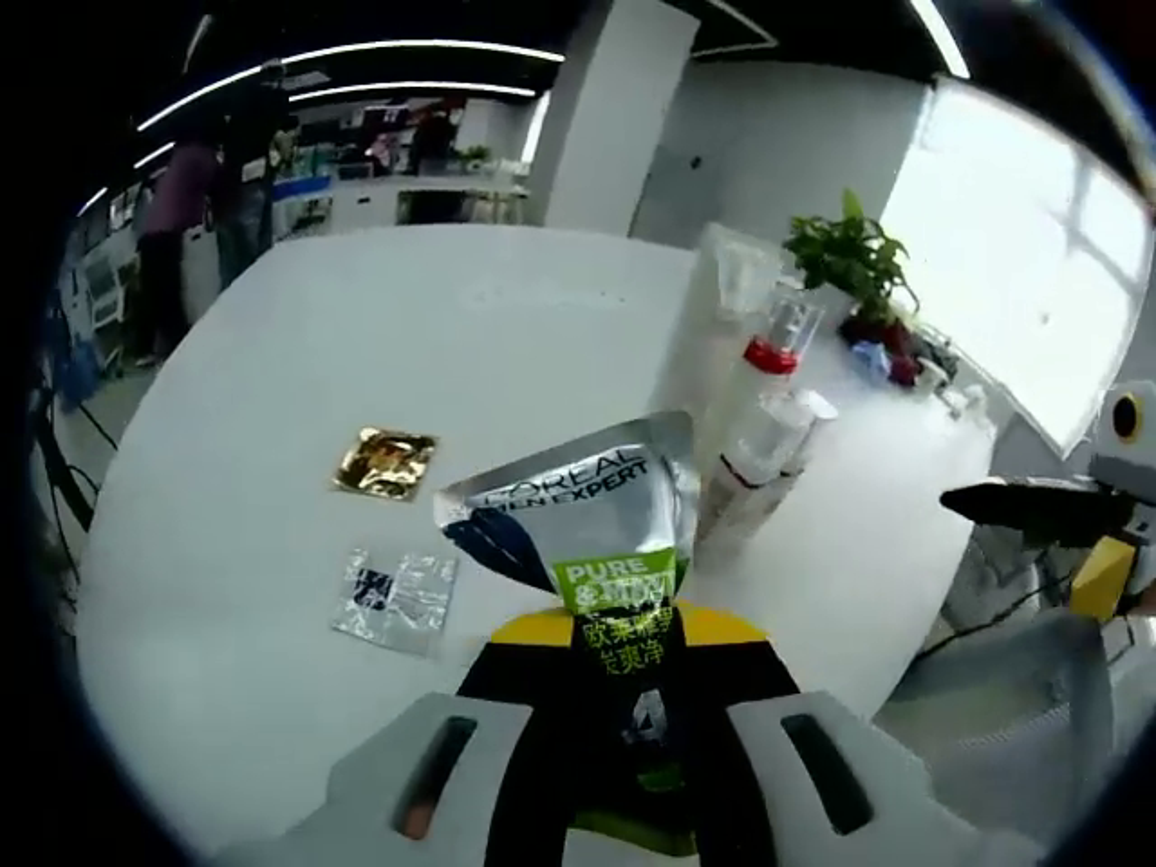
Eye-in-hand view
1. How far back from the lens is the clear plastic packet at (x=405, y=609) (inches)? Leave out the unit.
6.6
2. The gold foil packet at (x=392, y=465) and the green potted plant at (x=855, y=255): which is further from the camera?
green potted plant
